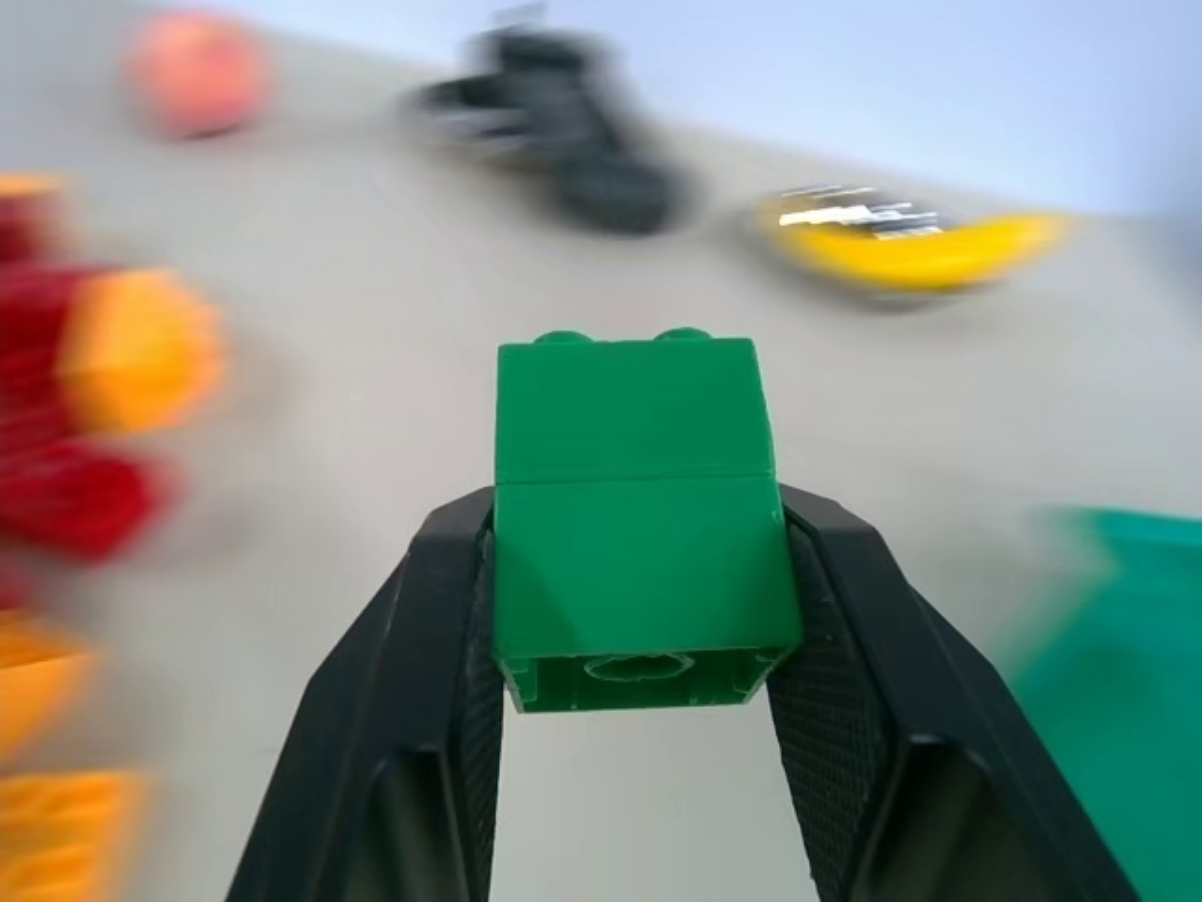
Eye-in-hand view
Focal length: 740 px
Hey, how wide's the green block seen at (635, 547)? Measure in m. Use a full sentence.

The true width of the green block seen at (635, 547) is 0.033 m.

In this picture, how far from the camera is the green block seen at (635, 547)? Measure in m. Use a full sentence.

Relative to the camera, the green block seen at (635, 547) sits at a depth of 0.082 m.

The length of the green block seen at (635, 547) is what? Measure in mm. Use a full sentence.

The physical length of the green block seen at (635, 547) comes to roughly 48 mm.

